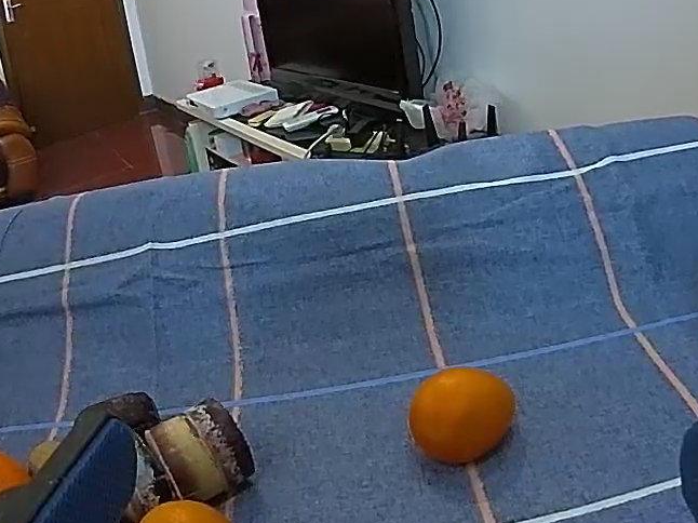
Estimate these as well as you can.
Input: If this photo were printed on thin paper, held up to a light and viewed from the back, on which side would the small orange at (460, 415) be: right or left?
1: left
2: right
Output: 1: left
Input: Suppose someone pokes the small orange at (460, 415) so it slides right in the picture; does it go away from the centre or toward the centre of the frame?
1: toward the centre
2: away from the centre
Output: 2: away from the centre
